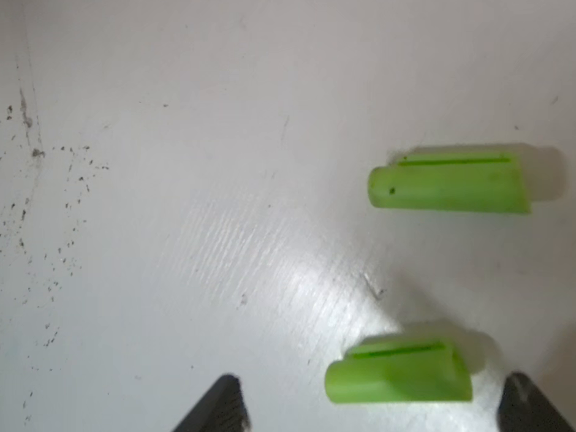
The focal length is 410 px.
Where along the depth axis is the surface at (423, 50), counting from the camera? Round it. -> I'd estimate 4 inches.
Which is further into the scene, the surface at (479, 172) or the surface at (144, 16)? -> Probably the surface at (144, 16).
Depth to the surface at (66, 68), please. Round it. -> That's 8 inches.
